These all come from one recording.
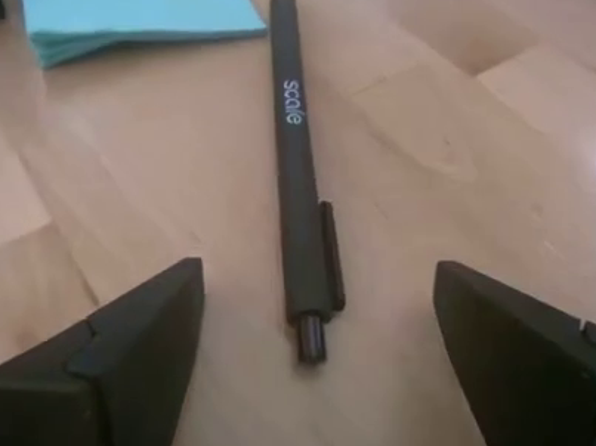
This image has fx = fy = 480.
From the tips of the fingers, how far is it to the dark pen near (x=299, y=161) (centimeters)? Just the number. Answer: 3.4
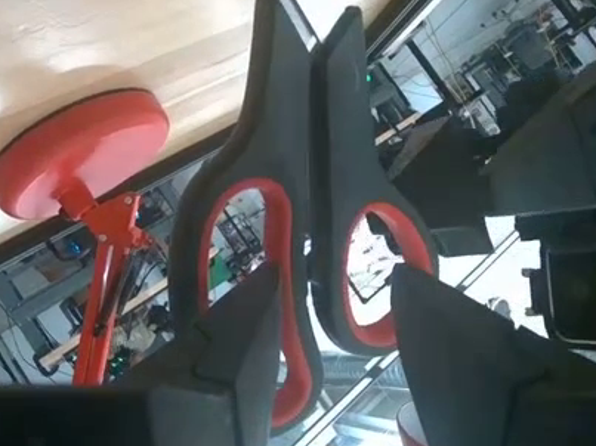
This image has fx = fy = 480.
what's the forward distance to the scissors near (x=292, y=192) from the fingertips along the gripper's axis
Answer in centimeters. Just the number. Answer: 1.1
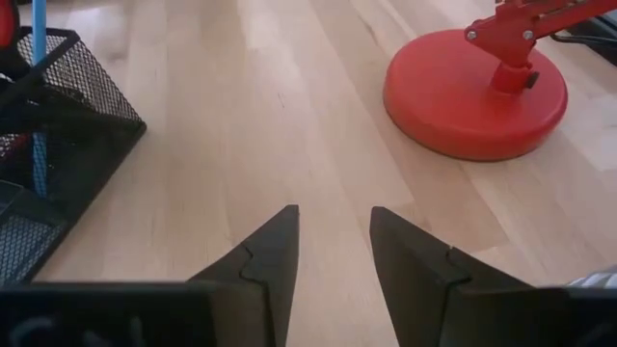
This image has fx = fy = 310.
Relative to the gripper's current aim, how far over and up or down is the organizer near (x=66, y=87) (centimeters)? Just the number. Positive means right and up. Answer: -18.9, +3.6
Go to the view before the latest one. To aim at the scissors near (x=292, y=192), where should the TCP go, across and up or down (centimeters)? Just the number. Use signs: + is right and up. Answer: -0.8, +1.9
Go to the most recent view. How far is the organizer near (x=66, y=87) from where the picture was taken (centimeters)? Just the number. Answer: 22.7
